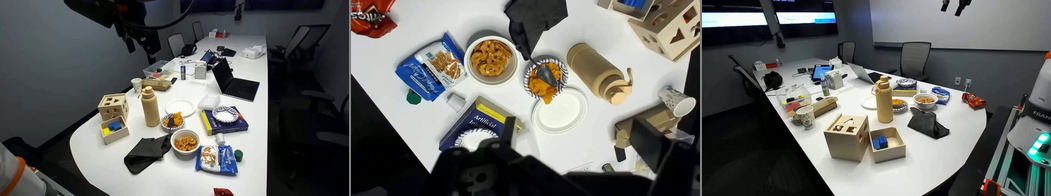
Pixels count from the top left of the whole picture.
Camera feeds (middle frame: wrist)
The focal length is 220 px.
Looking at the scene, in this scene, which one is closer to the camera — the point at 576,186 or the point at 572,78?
the point at 576,186

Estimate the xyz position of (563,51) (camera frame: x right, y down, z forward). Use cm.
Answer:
(12.1, -14.9, 69.3)

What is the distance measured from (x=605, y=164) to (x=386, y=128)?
4.749 feet

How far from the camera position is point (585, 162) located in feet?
3.321

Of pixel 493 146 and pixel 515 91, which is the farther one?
pixel 515 91

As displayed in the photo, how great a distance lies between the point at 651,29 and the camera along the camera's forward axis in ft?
1.944

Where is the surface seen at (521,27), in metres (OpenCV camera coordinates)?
(-0.011, -0.199, 0.611)

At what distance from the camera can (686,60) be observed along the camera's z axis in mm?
803

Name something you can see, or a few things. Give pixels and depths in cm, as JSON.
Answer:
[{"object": "towel", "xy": [539, 14], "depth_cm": 59.6}]

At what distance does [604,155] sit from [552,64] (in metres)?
0.591

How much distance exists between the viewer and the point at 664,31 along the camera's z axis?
568 millimetres

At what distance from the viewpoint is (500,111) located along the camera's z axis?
28.01 inches

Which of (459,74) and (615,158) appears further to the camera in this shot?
(615,158)

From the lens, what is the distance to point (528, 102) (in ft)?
2.481

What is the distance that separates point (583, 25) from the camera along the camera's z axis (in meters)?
0.658

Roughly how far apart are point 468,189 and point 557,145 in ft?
2.726

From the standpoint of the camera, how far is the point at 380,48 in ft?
1.920

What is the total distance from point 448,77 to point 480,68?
0.314 ft
